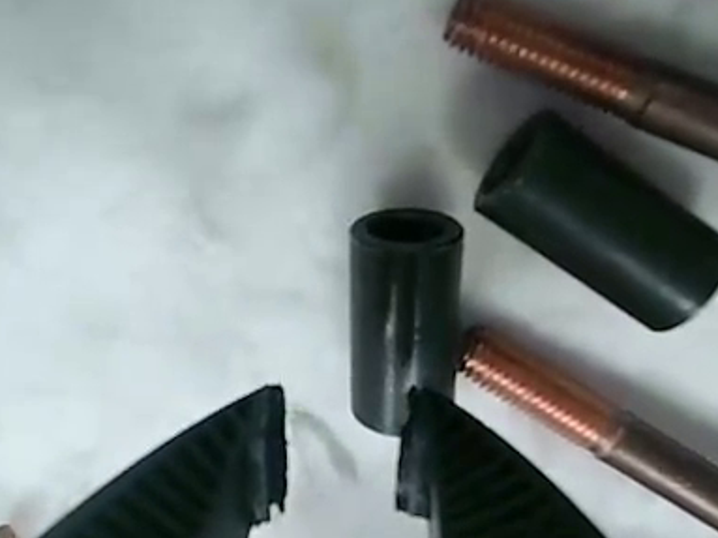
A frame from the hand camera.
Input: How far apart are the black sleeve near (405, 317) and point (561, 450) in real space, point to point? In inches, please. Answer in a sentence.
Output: I get 1.9 inches.
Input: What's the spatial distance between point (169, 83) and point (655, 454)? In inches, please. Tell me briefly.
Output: About 4.0 inches.
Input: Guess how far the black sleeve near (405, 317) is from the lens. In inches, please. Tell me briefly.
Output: 5.1 inches from the camera.
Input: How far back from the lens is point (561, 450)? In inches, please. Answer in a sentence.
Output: I'd say 6.2 inches.
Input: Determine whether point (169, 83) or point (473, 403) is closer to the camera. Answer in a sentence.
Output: Point (169, 83) is nearer.
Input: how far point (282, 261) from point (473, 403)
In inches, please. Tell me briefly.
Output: 1.7 inches or so.
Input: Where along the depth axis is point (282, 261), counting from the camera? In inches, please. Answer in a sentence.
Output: That's 5.6 inches.
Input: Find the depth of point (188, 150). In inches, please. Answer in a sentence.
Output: Point (188, 150) sits about 5.3 inches away.
